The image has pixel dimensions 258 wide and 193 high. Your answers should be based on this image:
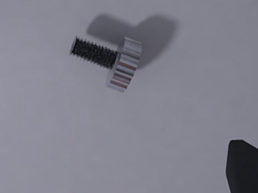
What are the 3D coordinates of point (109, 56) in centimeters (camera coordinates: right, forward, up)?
(-1.0, 21.6, 2.1)

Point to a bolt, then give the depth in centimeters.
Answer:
[111,60], 21.6 centimeters

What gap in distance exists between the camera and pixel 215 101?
249mm

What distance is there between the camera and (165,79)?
0.793ft

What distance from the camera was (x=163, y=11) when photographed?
8.77 inches

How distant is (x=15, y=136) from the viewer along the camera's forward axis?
10.16 inches

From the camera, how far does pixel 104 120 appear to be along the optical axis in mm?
254

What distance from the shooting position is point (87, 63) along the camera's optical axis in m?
0.24

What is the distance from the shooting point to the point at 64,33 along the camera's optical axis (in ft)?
0.75

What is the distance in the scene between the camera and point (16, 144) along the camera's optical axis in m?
0.26
